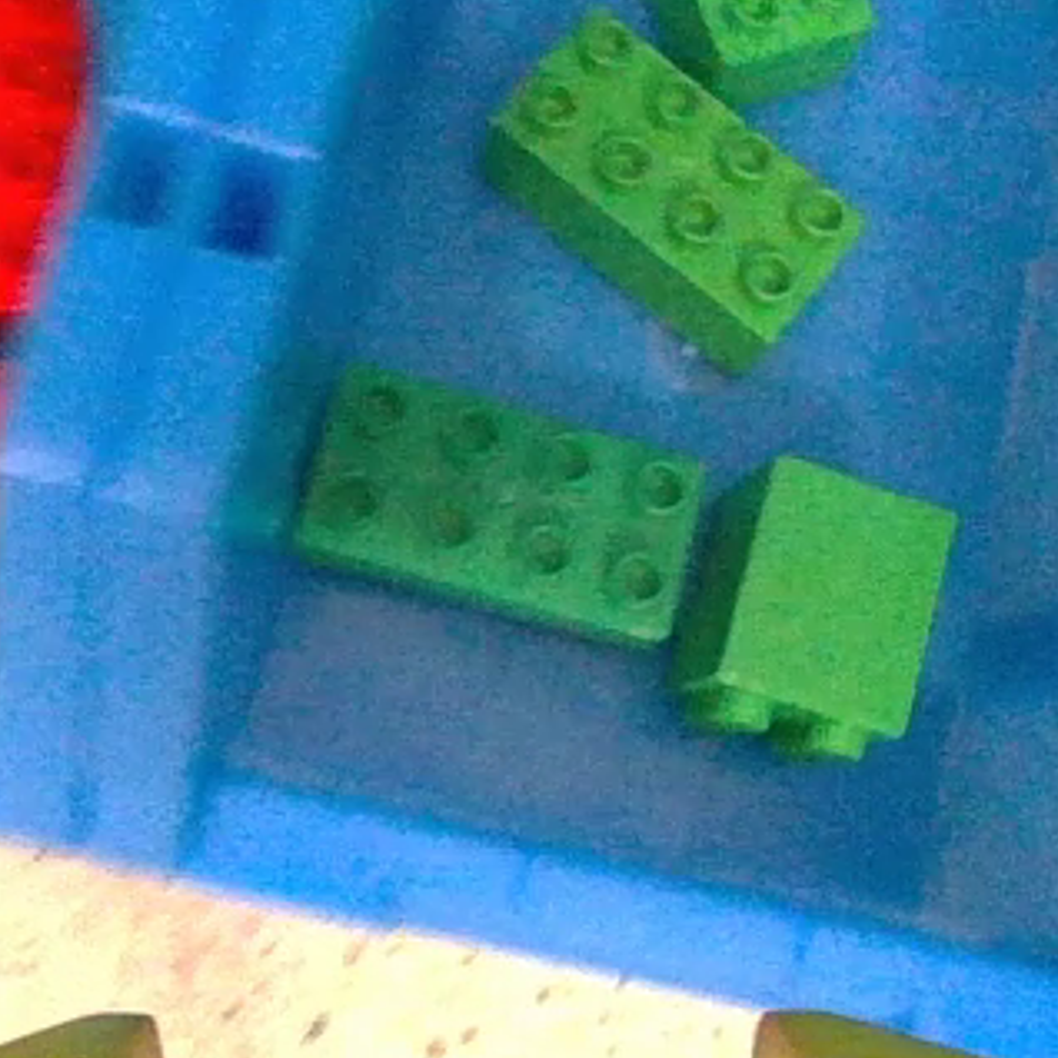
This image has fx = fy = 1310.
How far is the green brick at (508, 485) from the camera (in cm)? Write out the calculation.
Real size ≈ 3.3 cm
Edge pixels: (475, 605), (529, 413)
Apparent size = √((529 - 475)² + (605 - 413)²) = 199 px
Depth = focal length · real size / apparent size = 1310 · 3.3 / 199 = 21.7 cm
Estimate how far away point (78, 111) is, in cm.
21.8
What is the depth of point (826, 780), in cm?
23.3
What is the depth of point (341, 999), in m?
0.220
